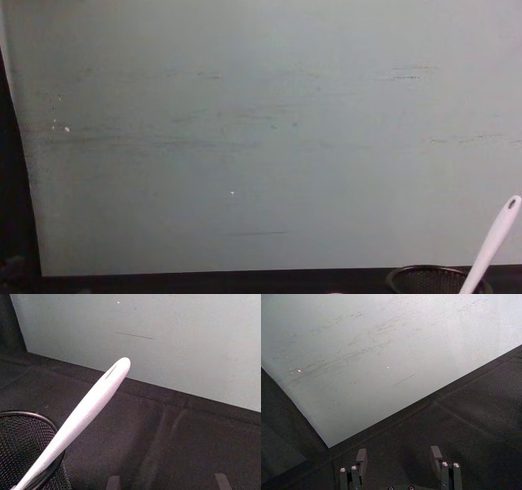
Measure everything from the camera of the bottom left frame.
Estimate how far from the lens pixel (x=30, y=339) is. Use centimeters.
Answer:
About 92.9 cm.
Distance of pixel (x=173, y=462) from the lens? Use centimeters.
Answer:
It's 27.9 cm away.
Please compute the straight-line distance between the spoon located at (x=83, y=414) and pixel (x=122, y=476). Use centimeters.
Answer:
The distance is about 17.2 cm.
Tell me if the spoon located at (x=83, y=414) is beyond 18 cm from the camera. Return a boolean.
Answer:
False
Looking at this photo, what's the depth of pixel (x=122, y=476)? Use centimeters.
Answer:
It's about 26.9 cm away.
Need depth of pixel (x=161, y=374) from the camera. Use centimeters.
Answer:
The camera is 75.6 cm from pixel (x=161, y=374).
